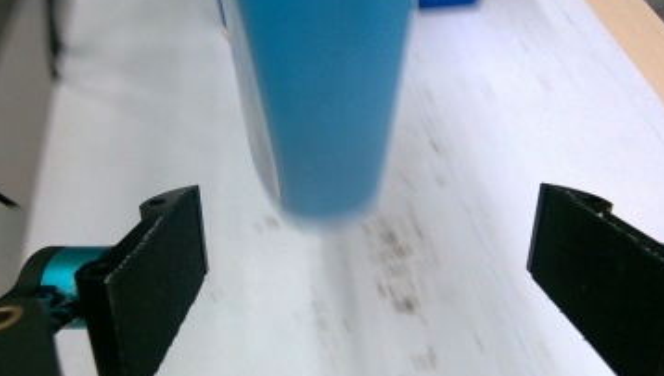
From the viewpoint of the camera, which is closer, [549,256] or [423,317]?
[549,256]

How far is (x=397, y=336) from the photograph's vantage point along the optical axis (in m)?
0.24

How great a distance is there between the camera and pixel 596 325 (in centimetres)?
8.1

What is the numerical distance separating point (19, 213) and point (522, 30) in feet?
1.76

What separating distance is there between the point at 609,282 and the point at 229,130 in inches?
10.91

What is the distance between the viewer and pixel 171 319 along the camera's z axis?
0.271 ft

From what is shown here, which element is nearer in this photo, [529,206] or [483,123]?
[529,206]

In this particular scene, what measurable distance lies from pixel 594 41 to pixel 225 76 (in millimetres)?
345

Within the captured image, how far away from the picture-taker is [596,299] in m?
0.08

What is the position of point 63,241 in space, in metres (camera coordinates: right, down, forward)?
(-0.178, 0.036, 0.263)

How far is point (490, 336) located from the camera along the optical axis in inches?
9.70

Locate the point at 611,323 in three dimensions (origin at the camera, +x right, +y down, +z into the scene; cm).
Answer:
(5.3, 2.5, 7.7)

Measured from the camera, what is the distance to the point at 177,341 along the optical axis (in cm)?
23.6

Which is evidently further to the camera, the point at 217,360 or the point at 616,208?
the point at 616,208

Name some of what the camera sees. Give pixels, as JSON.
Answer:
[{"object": "bottle", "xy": [321, 80]}]

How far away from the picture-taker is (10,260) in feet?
1.21

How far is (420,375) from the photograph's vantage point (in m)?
0.23

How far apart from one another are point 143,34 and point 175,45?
1.35 inches
